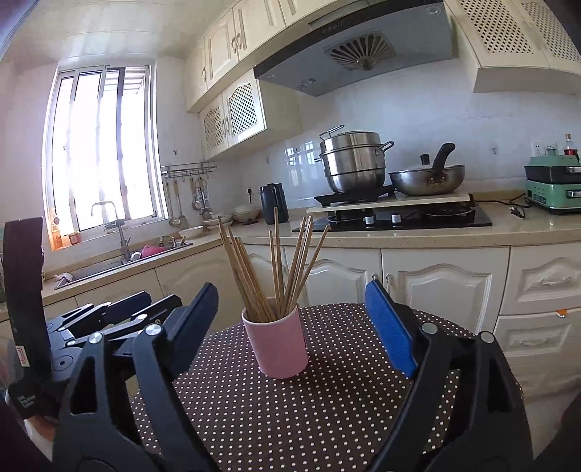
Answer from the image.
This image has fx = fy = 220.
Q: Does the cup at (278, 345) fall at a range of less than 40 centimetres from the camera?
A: Yes.
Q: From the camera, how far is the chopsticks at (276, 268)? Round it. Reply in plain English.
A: 35 centimetres or so.
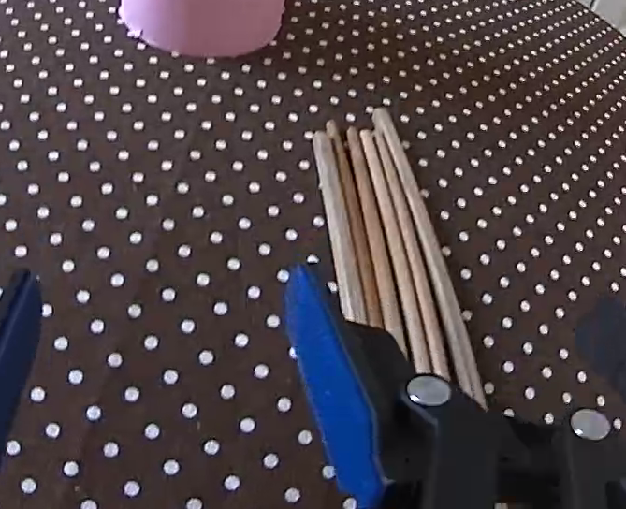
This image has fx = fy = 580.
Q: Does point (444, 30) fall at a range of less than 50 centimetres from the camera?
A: Yes.
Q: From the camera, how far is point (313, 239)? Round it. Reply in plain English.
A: 20 centimetres or so.
